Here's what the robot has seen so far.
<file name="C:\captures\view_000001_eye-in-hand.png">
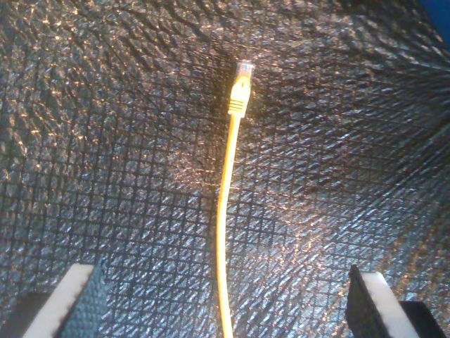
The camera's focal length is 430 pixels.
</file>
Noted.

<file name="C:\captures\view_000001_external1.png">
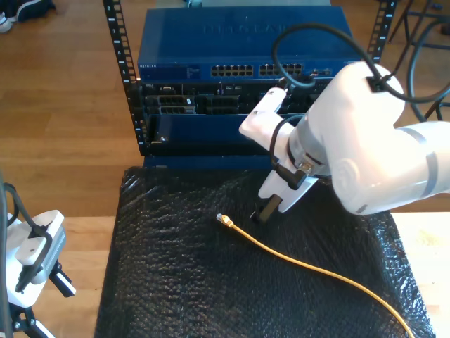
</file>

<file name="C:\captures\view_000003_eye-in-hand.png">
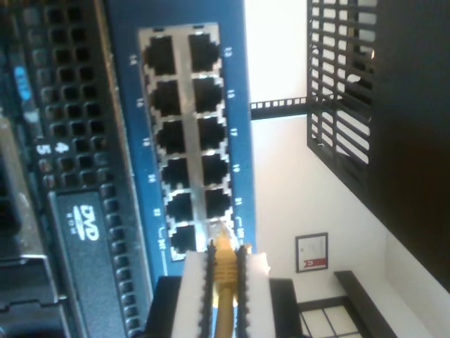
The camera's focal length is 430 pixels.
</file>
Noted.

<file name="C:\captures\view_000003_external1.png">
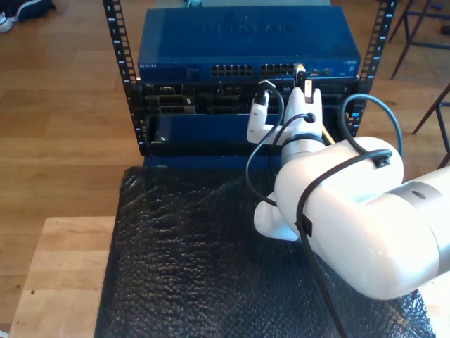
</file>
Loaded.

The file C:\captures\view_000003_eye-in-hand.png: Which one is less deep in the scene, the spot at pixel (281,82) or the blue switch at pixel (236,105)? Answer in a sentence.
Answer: The blue switch at pixel (236,105) is the nearer one.
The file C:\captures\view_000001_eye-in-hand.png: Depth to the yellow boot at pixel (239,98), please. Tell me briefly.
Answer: 11.3 in.
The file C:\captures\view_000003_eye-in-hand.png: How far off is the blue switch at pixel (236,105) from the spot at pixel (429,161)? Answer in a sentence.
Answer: It comes to 8.6 in.
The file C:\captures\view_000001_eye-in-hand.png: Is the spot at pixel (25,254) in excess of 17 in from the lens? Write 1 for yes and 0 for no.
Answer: 0
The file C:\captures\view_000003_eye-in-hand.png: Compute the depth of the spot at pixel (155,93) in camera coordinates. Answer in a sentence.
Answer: It's 5.8 in away.
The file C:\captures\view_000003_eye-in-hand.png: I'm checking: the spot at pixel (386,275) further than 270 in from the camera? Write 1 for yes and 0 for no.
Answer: 0
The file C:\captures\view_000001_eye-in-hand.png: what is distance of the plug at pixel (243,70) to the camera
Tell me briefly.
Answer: About 11.6 in.
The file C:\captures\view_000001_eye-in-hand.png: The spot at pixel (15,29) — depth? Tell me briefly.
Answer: Around 11.0 in.
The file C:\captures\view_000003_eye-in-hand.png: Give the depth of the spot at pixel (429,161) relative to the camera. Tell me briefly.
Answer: Roughly 12.4 in from the viewpoint.
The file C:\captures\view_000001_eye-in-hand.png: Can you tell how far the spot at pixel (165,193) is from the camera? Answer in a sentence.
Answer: It's roughly 11.5 in from the lens.
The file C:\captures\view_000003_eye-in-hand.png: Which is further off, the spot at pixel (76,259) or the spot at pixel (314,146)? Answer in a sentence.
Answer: It would be the spot at pixel (314,146).
